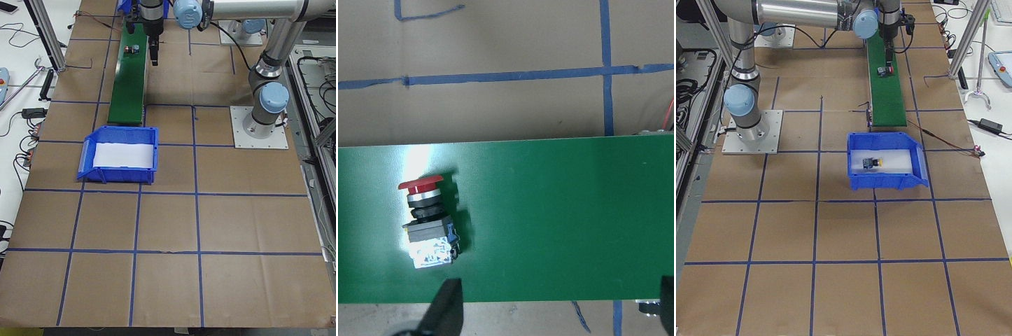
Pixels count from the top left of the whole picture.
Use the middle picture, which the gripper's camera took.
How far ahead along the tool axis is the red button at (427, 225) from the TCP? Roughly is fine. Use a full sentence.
Moving straight along its axis, the tool tip reaches the level of the red button at (427, 225) after 13 centimeters.
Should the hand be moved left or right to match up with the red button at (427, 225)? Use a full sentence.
From the hand's current position, the red button at (427, 225) is to the left.
